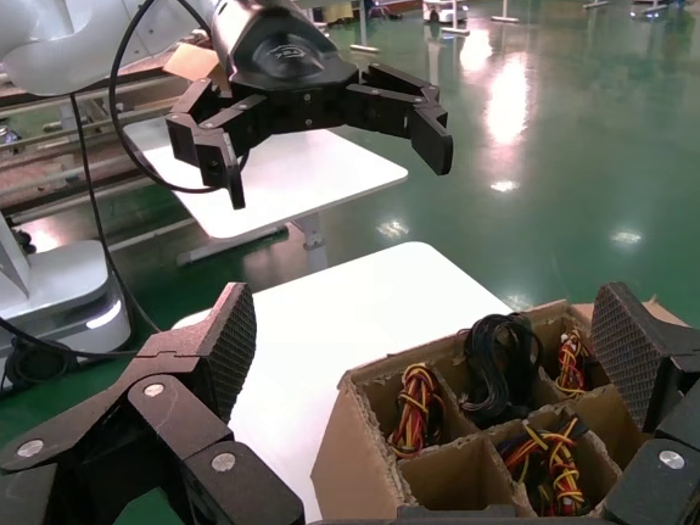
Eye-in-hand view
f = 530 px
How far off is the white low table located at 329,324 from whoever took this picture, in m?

0.989m from the camera.

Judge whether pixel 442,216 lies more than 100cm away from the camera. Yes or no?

yes

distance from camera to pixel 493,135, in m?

It's 3.341m away.

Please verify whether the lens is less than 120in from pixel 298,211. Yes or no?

yes

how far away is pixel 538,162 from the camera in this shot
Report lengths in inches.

Approximately 116.9in.

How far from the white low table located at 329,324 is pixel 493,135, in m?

My estimate is 2.702m.

